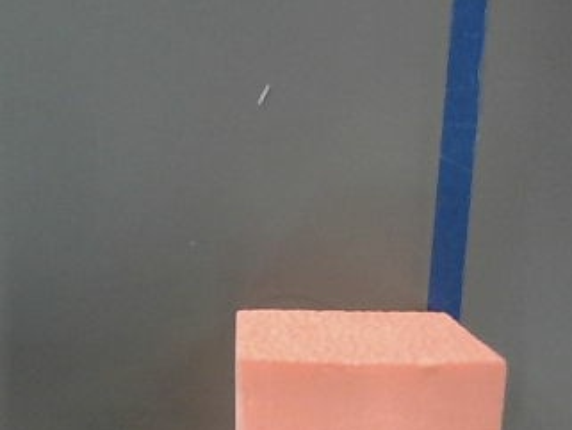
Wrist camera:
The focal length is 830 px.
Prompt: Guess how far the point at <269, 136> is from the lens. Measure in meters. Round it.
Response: 0.23 metres

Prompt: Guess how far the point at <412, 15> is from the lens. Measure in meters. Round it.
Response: 0.23 metres

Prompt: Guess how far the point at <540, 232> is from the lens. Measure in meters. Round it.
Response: 0.23 metres

